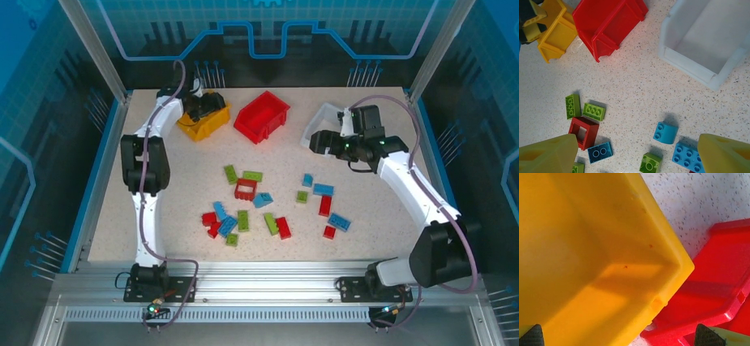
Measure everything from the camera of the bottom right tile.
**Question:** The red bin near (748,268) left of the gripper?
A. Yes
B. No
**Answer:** B

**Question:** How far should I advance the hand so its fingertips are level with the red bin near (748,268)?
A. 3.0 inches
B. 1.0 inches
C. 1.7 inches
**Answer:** A

